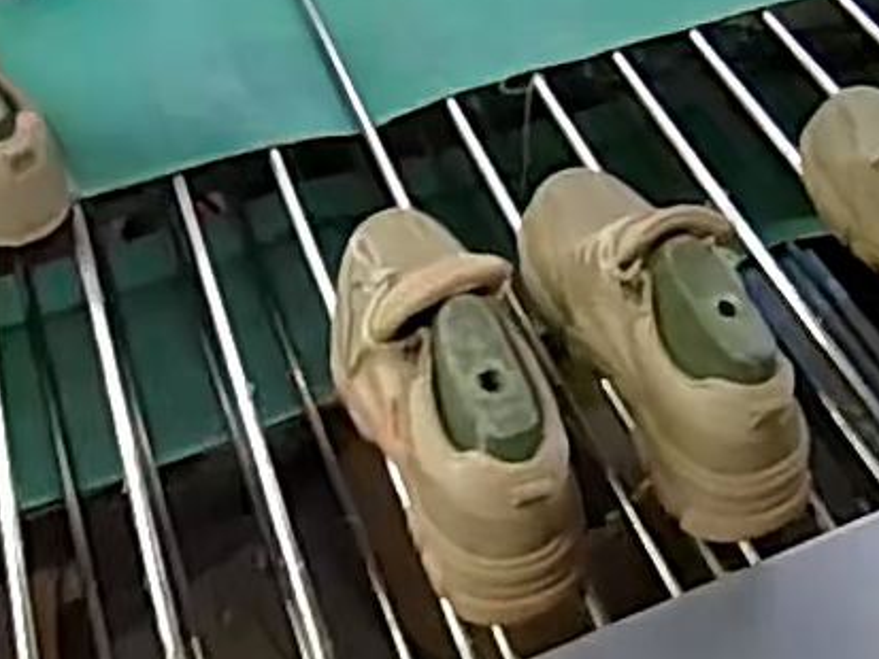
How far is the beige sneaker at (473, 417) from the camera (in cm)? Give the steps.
Edge pixels: (381, 210), (526, 624)
Physical size across the view ≈ 24.2 cm
Apparent size = √((526 - 381)² + (624 - 210)²) = 439 px
Focal length ≈ 1360 px
Depth = focal length · physical size / apparent size = 1360 · 24.2 / 439 = 75.0 cm
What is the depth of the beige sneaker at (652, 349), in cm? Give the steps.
Edge pixels: (563, 169), (793, 522)
Physical size across the view ≈ 25.2 cm
Apparent size = √((793 - 563)² + (522 - 169)²) = 421 px
Depth = focal length · physical size / apparent size = 1360 · 25.2 / 421 = 81.4 cm
